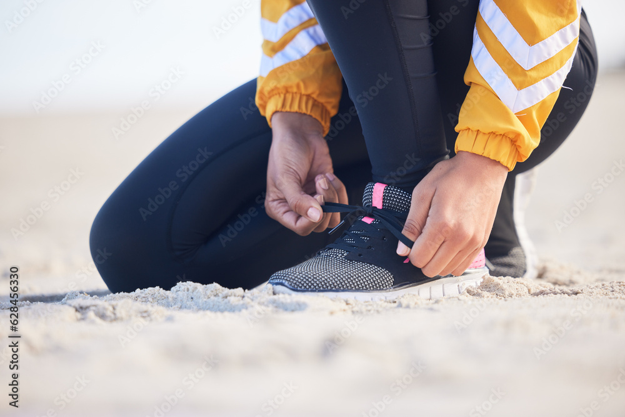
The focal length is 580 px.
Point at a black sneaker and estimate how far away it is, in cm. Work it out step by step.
Location: (372, 256)
Edge pixels: (269, 280), (482, 252)
Apparent span = √((482 - 269)² + (280 - 252)²) = 215 px
Real span ≈ 24.0 cm
Distance = focal length × real span / apparent span = 580 × 24.0 / 215 = 64.7 cm
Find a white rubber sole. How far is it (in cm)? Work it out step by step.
Location: (419, 290)
Edge pixels: (275, 292), (481, 281)
Apparent span = √((481 - 275)² + (292 - 281)²) = 206 px
Real span ≈ 23.7 cm
Distance = focal length × real span / apparent span = 580 × 23.7 / 206 = 66.7 cm
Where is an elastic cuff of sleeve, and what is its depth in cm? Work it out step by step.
Location: (298, 107)
Edge pixels: (267, 100), (329, 115)
Apparent span = √((329 - 267)² + (115 - 100)²) = 64 px
Real span ≈ 8.7 cm
Distance = focal length × real span / apparent span = 580 × 8.7 / 64 = 78.8 cm
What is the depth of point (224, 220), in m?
0.854
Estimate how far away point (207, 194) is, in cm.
82.5
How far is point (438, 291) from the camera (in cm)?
66.1
